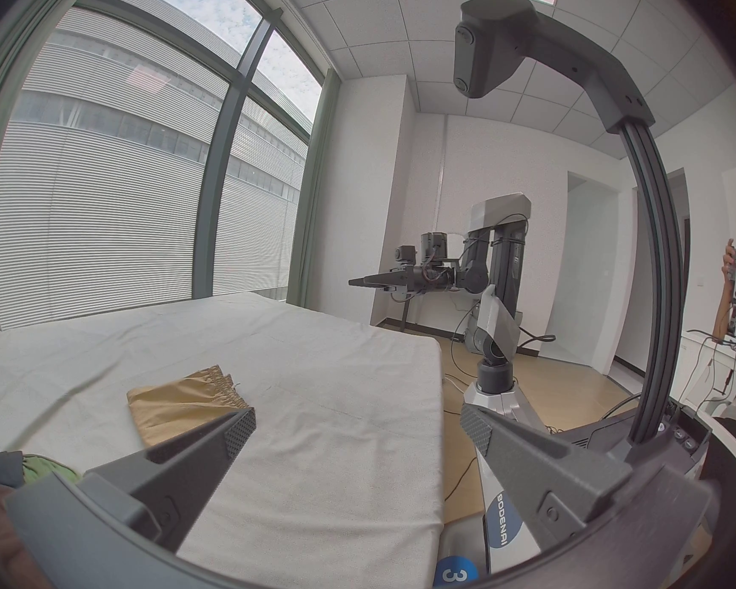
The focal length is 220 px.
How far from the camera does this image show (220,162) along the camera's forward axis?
115.2 cm

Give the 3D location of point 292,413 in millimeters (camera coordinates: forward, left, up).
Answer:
(464, 177, -283)

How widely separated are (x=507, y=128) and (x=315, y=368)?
3586 mm

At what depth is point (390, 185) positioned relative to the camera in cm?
203.7

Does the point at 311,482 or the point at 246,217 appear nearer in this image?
the point at 311,482

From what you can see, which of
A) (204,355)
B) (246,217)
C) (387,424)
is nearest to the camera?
(387,424)

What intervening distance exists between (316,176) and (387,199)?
2.490 ft

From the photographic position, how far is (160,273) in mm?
999

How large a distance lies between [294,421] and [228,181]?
1641 millimetres

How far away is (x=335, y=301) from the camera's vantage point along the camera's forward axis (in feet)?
7.417

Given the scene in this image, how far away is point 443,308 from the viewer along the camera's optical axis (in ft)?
9.007

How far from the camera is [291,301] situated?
2.138 m

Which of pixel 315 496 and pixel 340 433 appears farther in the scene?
pixel 340 433

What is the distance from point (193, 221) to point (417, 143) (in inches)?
108.47

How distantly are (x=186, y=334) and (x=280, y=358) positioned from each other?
42.2 centimetres

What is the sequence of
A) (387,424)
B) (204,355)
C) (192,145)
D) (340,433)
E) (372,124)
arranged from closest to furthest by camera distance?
(340,433)
(387,424)
(204,355)
(192,145)
(372,124)

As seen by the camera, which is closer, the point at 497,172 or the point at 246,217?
the point at 246,217

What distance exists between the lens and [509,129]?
7.384ft

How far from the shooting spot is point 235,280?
1.573 metres

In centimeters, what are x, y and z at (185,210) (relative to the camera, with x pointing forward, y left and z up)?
(110.1, 117.0, 55.4)

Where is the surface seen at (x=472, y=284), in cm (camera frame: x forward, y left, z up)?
(41.5, -20.6, 2.0)

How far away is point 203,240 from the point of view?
122.7 centimetres

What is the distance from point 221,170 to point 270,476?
5.479 feet
